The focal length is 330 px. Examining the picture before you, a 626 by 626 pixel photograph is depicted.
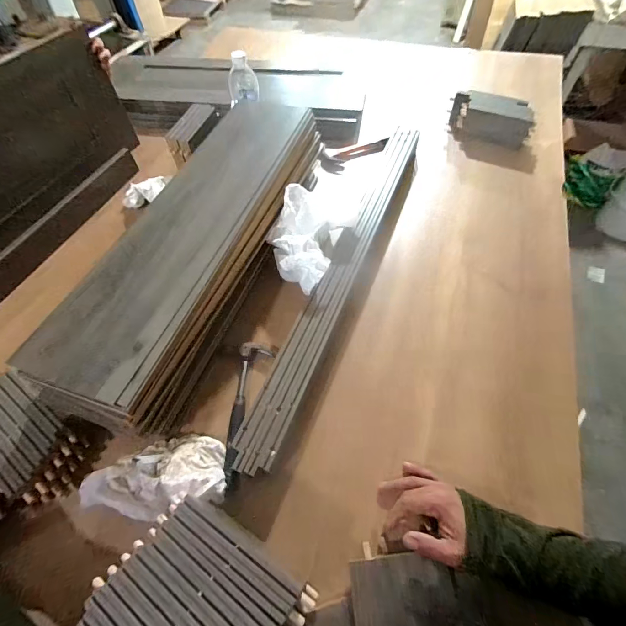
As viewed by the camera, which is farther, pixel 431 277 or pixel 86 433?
pixel 431 277

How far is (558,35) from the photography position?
1455mm

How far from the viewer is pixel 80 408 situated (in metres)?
0.48

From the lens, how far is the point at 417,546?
1.212ft

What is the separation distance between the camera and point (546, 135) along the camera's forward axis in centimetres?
88.0

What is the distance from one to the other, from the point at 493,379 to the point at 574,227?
2.16 m

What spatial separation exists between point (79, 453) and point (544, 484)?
652 mm

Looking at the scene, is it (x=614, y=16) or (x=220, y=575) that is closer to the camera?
(x=220, y=575)

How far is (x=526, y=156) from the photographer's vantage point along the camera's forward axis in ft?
2.77

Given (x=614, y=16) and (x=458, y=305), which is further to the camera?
(x=614, y=16)

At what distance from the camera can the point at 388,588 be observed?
0.38 m

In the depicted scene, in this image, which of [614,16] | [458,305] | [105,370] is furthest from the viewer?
[614,16]

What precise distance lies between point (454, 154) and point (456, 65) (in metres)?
0.58

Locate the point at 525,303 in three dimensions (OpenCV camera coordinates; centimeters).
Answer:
(38.8, -1.7, 61.0)

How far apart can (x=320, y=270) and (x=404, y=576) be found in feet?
1.39

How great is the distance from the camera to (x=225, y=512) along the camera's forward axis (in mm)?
434

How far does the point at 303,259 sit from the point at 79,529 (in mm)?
516

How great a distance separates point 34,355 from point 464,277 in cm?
70.4

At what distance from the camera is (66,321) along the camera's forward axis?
0.43 m

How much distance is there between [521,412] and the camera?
19.84 inches

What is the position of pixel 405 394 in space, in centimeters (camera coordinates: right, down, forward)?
(14.6, 12.8, 52.6)

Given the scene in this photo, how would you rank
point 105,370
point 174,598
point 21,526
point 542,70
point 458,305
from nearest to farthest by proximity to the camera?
point 174,598 → point 105,370 → point 21,526 → point 458,305 → point 542,70

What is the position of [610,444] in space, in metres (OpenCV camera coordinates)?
(1.165, 0.517, 1.311)
